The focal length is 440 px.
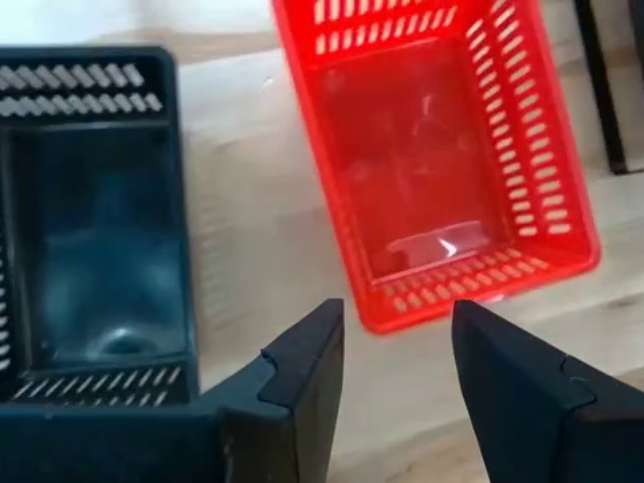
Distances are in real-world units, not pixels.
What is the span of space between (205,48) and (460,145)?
147mm

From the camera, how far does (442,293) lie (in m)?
0.202

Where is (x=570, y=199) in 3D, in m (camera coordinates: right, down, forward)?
(0.115, -0.020, 0.190)

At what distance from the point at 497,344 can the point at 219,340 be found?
18.6 centimetres

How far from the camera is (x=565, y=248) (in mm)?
198

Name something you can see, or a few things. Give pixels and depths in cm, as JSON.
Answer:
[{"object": "red basket", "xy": [434, 149], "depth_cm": 23.9}, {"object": "black basket", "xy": [63, 222], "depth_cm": 23.7}]

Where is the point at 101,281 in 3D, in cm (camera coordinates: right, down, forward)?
(-11.4, 2.1, 23.7)

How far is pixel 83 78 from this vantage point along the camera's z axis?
0.200 metres

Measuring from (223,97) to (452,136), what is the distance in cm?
12.7

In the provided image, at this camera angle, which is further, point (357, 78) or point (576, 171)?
point (357, 78)

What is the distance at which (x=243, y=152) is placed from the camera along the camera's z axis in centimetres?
23.8

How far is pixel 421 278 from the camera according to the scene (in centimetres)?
23.0

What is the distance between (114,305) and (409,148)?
17.8 cm

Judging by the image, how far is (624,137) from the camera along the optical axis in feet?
0.760

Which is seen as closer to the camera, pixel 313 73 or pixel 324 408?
pixel 324 408

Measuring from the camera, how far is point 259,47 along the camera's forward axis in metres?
0.238

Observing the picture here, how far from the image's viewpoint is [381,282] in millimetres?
237

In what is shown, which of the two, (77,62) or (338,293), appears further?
(338,293)
